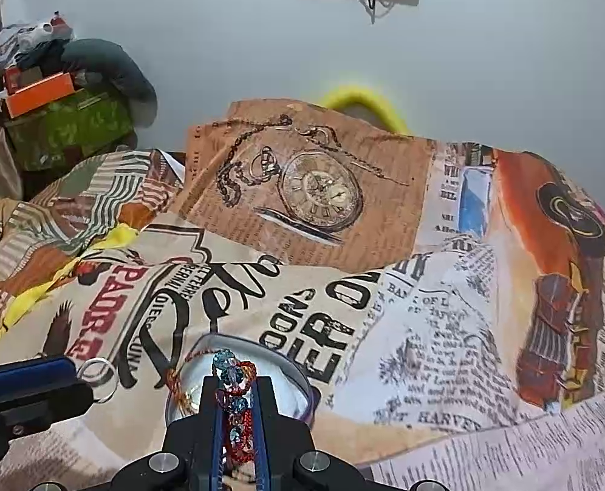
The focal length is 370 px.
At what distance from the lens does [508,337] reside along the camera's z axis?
321 millimetres

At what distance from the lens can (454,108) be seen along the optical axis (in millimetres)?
1188

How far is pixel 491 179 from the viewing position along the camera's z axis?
60.7 centimetres

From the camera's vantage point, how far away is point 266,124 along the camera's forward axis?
57.9cm

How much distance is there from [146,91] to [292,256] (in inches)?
53.94

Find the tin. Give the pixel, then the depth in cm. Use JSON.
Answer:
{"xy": [299, 381], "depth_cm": 25.1}

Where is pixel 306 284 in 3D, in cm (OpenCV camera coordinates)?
(0.4, 4.2, 40.3)

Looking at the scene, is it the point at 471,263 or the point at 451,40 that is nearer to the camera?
the point at 471,263

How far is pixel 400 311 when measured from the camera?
336 millimetres

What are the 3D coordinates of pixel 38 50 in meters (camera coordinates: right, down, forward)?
(-0.977, -0.835, 1.073)

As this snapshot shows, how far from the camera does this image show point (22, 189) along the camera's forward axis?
1423mm

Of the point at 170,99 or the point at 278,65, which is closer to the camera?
the point at 278,65

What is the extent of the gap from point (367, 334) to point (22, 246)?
2.553 ft

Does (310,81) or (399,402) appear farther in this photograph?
(310,81)

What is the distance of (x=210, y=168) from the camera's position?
1.763 ft

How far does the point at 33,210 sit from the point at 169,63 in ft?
3.064

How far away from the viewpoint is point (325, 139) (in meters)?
0.610

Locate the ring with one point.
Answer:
(96, 372)

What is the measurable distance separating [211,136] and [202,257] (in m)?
0.218
